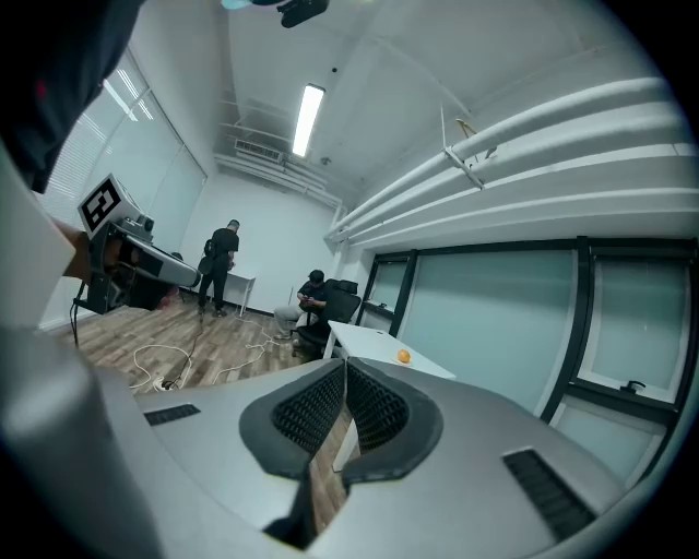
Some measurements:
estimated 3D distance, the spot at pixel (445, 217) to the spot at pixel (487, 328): 105 centimetres.
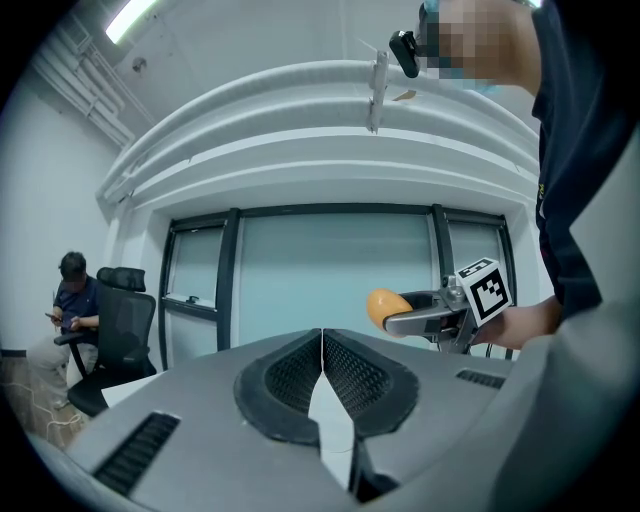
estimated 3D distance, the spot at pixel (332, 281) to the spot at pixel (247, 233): 83 centimetres.
